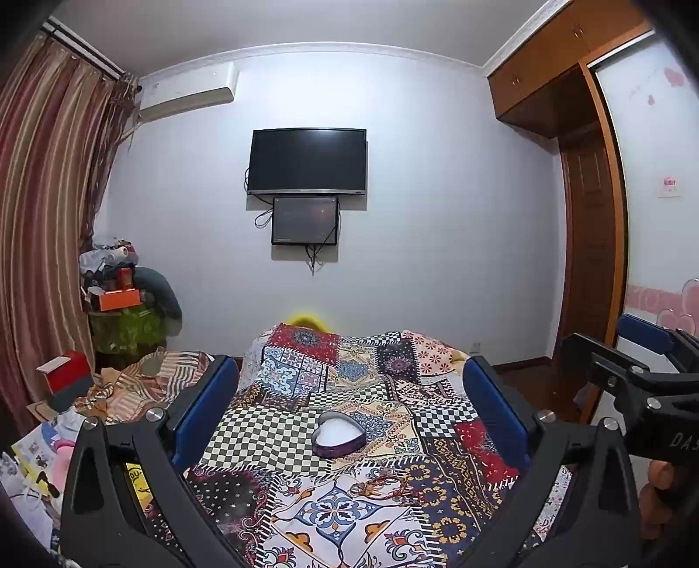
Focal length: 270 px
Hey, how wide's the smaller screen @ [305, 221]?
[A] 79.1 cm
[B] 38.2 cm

[B]

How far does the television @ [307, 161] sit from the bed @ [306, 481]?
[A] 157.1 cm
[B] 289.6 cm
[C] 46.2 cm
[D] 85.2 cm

[A]

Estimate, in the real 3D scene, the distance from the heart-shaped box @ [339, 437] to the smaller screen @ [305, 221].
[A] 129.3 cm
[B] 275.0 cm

[A]

